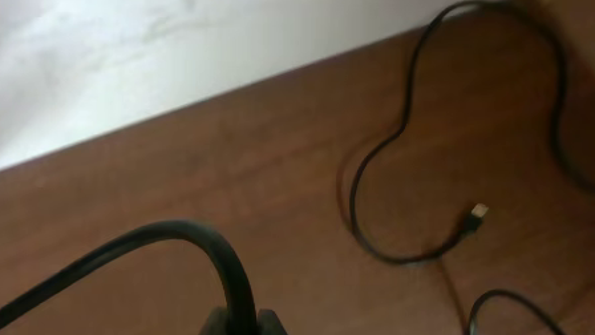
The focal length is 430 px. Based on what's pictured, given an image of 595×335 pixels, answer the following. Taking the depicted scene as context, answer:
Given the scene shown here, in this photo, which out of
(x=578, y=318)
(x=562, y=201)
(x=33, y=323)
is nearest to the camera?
(x=33, y=323)

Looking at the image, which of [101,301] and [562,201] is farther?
[562,201]

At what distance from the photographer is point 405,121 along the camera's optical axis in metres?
0.503

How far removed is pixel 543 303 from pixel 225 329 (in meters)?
0.456

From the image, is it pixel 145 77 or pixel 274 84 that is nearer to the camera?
pixel 145 77

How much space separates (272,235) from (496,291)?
0.225 m

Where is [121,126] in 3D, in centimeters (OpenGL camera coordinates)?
(-20.4, 4.7, -48.1)

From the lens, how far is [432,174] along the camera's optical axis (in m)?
0.486

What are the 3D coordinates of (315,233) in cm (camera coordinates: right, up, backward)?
(1.7, -6.9, -45.6)

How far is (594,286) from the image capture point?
1.496 feet

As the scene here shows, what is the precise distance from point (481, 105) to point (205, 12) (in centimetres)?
33.1

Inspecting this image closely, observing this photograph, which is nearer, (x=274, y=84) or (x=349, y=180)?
(x=349, y=180)

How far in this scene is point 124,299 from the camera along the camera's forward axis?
0.420 m

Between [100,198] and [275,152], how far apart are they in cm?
20.1

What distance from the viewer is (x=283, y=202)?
465 millimetres

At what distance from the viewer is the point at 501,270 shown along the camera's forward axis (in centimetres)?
45.5

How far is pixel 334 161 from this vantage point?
1.588 feet

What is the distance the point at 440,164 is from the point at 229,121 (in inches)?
9.40

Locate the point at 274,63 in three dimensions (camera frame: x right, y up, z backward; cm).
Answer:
(-2.8, 11.8, -49.1)

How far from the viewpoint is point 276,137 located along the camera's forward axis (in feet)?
1.608

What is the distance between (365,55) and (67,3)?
343 millimetres

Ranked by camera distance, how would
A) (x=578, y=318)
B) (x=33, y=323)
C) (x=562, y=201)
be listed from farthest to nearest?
(x=562, y=201) → (x=578, y=318) → (x=33, y=323)

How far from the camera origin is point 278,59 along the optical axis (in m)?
0.486
